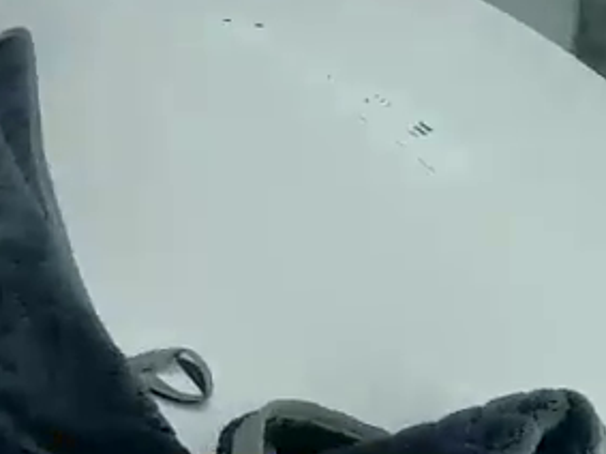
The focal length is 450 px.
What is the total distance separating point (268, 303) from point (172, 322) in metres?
0.05

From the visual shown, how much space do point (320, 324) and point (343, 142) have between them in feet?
0.49

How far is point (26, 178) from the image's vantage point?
0.21 m

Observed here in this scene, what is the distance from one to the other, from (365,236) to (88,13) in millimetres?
378

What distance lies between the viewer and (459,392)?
202 mm

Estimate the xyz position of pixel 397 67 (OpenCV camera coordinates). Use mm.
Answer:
(96, -158, 421)

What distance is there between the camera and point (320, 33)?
0.44 m

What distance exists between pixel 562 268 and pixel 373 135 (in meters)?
0.17

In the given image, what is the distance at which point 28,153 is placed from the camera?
22.8 centimetres

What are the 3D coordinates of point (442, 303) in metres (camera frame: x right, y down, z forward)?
(0.077, 0.041, 0.237)

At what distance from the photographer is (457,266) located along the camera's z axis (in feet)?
0.85

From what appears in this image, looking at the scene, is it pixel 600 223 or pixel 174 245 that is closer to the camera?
pixel 174 245

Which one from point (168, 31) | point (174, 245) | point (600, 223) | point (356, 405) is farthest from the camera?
point (168, 31)

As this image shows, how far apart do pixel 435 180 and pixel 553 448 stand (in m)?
0.21

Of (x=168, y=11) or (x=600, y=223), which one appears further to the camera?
(x=168, y=11)

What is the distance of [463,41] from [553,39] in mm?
1950

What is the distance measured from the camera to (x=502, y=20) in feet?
2.25

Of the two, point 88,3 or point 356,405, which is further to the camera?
point 88,3

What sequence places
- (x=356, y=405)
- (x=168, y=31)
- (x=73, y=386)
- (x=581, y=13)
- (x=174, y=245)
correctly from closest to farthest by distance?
(x=73, y=386) < (x=356, y=405) < (x=174, y=245) < (x=168, y=31) < (x=581, y=13)

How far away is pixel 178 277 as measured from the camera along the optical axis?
0.21m

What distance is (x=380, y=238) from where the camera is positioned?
25.9 centimetres

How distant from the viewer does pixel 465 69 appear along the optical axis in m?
0.47

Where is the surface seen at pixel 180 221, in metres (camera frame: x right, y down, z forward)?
(-0.066, -0.003, 0.236)
